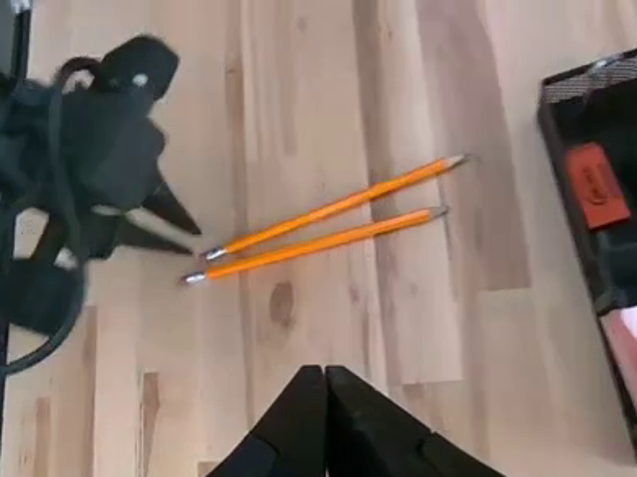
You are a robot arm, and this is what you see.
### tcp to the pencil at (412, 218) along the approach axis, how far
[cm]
22.6 cm.

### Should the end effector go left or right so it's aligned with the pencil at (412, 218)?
Right.

